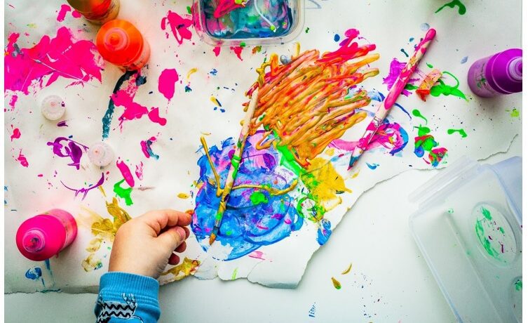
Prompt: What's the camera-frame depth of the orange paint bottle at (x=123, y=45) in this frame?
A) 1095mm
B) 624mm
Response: B)

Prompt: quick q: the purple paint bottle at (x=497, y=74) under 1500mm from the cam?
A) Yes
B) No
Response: A)

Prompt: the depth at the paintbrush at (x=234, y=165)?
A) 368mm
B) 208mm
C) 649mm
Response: C)

